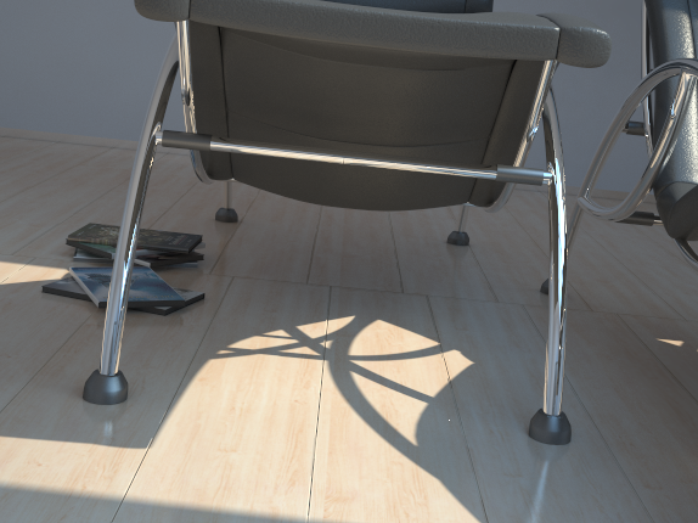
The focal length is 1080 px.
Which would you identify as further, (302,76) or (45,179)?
(45,179)

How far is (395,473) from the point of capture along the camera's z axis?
1.65 metres

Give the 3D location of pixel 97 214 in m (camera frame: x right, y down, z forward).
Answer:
(-0.78, -0.15, 3.42)

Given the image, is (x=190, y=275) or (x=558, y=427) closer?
(x=558, y=427)

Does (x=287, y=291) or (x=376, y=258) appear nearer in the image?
(x=287, y=291)

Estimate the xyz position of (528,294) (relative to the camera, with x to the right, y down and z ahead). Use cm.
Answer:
(49, 9, 292)

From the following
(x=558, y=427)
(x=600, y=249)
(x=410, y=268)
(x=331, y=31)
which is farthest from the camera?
(x=600, y=249)

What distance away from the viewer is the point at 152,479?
5.09 feet

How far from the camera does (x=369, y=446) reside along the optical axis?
5.73ft

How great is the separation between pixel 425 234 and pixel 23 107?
7.50ft

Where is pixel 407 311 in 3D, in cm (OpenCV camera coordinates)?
(14, 12, 261)

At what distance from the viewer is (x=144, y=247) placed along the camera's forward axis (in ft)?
9.15

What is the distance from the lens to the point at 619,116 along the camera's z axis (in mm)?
2368

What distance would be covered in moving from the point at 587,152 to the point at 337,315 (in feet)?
9.28

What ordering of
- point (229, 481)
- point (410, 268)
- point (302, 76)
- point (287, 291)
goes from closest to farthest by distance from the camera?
point (229, 481)
point (302, 76)
point (287, 291)
point (410, 268)

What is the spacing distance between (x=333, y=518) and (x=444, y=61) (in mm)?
821

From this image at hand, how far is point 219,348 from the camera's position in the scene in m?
2.18

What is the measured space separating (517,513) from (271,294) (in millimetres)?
1208

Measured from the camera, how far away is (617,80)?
4948 mm

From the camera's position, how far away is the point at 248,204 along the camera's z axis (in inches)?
153

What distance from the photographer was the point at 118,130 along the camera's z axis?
5.01 meters

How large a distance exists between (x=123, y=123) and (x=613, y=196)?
2.32 metres

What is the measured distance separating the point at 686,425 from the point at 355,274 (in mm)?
1171
